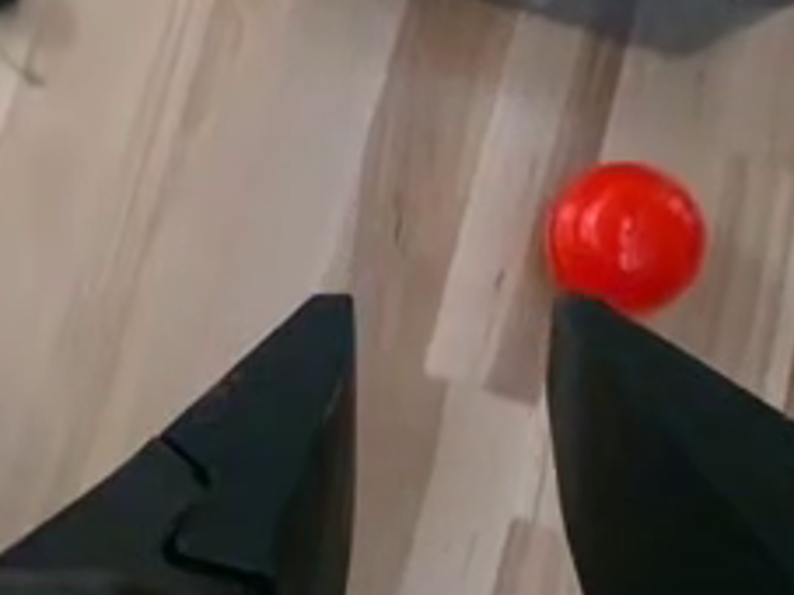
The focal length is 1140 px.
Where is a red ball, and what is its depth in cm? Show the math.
Pixel: (627, 236)
Endpoints: (550, 208), (702, 262)
Apparent size = √((702 - 550)² + (262 - 208)²) = 161 px
True size ≈ 5.5 cm
Depth = focal length × true size / apparent size = 1140 × 5.5 / 161 = 38.9 cm
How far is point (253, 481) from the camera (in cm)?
6.8
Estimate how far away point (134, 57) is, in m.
0.440
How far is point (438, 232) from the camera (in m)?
0.429
